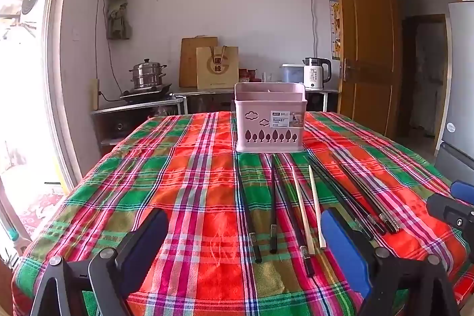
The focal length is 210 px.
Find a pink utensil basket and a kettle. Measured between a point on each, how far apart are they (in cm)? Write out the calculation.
Pink utensil basket: pixel (271, 110), depth ≈ 40.3 cm
Kettle: pixel (313, 71), depth ≈ 131.7 cm
Difference across the image ≈ 65.1 cm
Depth difference = 131.7 - 40.3 = 91.4 cm
Straight-line distance = √(difference across the image² + depth difference²) = √(65.1² + 91.4²) = 112.2 cm
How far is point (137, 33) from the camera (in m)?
1.44
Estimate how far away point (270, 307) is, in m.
0.14
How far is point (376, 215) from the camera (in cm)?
23.4
